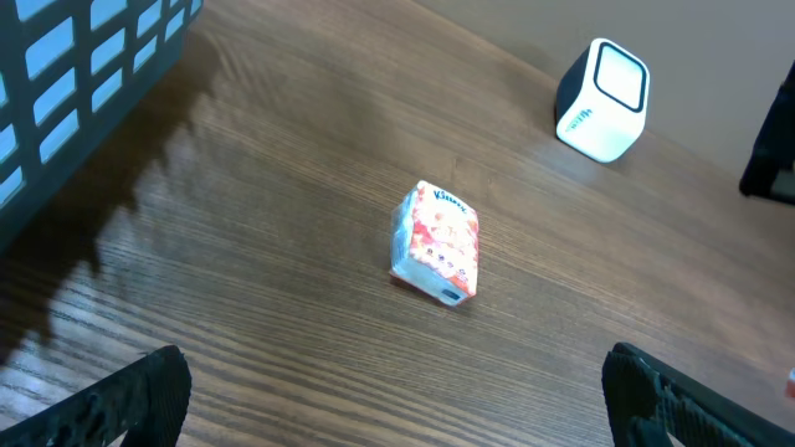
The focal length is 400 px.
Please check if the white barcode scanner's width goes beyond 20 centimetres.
no
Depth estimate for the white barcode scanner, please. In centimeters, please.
Depth: 44.9 centimetres.
